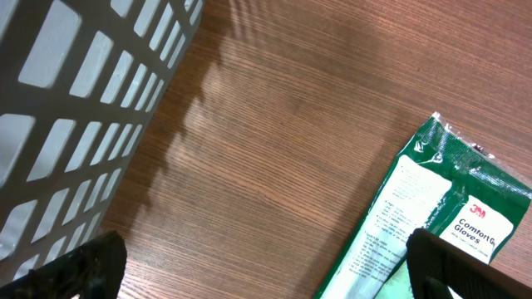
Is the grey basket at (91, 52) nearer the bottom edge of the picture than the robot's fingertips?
No.
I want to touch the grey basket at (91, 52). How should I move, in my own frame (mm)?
Left: 66 mm, up: 61 mm, forward: 37 mm.
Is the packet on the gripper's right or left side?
Right.
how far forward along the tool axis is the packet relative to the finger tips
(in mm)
About 131 mm.
